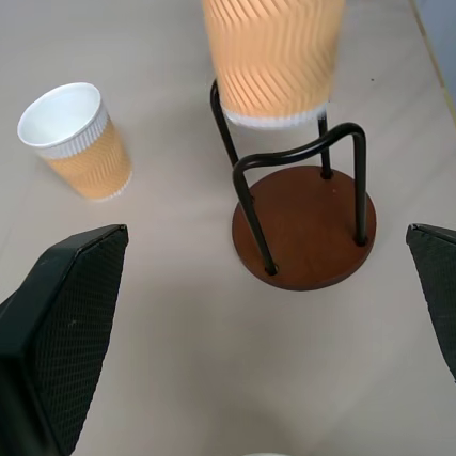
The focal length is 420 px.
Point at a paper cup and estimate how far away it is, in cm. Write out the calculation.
Location: (83, 151)
Edges: (40, 97), (129, 179)
Span in pixels = √((129 − 40)² + (179 − 97)²) = 121 px
Real span ≈ 10.1 cm
Distance from the camera = focal length × real span ÷ span in pixels = 420 × 10.1 ÷ 121 = 35.1 cm
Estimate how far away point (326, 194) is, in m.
0.318
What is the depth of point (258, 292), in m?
0.295
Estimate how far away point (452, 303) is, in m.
0.084
